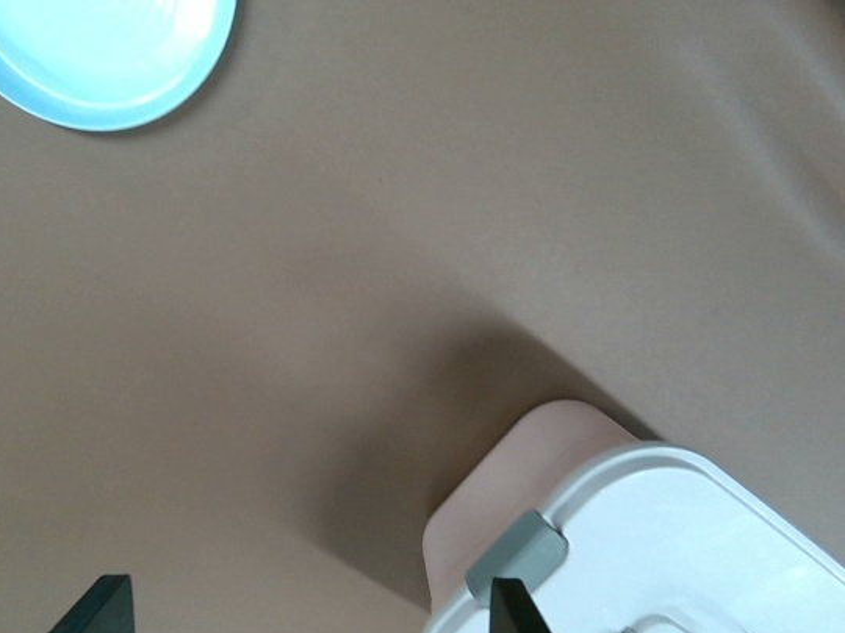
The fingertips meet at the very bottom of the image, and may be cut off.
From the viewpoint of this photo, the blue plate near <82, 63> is 0.381m away.
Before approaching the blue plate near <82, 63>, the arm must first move 0.159m left and 0.244m up.
